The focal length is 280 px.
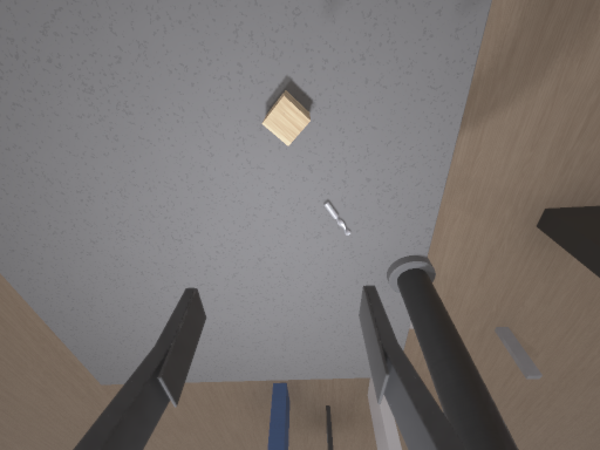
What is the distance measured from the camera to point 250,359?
0.739 m

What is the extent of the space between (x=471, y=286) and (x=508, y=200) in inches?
26.26

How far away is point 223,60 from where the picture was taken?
35.7 cm

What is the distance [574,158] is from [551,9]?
722mm

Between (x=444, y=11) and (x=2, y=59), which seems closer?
(x=444, y=11)

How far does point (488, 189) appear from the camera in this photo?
1.495 metres

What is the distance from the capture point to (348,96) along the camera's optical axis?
1.248ft

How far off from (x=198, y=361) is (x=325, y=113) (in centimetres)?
70.2

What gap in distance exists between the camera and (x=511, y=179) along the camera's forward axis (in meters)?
1.464

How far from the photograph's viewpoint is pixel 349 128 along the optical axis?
40.4cm

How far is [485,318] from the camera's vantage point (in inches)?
82.39

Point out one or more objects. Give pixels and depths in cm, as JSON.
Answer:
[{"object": "block", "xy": [286, 118], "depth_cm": 35.4}]

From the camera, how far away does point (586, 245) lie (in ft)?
4.363

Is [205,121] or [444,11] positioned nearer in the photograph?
[444,11]

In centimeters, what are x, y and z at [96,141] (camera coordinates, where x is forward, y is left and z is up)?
(41.6, 30.3, 12.5)

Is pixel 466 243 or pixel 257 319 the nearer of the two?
pixel 257 319

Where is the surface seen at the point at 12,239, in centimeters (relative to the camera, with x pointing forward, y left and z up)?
(52.1, 53.7, -2.7)

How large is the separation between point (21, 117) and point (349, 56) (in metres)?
0.466
